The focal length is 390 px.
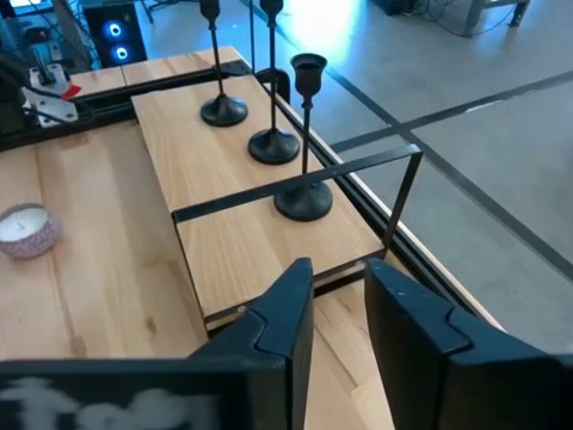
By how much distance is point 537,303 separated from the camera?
1.30 m

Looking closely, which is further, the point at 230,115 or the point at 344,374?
the point at 230,115

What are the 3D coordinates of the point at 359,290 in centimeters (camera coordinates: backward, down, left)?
(-42.2, 8.3, -8.1)

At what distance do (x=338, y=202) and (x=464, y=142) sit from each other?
1.73m

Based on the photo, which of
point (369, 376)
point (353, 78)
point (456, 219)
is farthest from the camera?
point (353, 78)

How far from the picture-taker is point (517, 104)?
2.17 metres

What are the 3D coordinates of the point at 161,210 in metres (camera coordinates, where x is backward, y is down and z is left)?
(-0.497, -0.005, 0.156)

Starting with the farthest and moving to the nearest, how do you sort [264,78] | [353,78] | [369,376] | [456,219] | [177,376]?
[353,78]
[456,219]
[264,78]
[369,376]
[177,376]

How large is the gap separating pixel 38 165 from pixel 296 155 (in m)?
0.36

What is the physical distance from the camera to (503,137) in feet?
6.38

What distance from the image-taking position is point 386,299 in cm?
8.4

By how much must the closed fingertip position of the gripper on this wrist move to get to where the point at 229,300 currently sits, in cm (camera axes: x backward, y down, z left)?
(-25.5, 6.1, 6.9)

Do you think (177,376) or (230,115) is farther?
(230,115)

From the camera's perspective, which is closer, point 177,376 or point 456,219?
point 177,376

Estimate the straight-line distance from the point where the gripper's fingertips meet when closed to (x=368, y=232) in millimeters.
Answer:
321

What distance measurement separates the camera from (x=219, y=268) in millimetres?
387

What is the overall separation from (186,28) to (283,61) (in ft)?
2.73

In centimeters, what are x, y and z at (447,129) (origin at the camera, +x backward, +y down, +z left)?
(-199.0, -45.2, -85.1)

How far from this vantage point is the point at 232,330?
0.220 feet

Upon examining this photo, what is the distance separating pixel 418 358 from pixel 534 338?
1.44 m

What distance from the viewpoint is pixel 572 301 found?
51.13 inches

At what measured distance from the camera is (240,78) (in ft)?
2.11

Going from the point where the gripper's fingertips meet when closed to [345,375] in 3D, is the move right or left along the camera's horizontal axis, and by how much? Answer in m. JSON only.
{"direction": "right", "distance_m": 0.039}

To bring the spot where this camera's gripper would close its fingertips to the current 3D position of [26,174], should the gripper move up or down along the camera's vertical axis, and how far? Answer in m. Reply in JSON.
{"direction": "up", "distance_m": 0.073}

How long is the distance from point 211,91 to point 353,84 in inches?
73.31

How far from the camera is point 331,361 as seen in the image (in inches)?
14.49

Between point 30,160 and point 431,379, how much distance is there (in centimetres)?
63.4
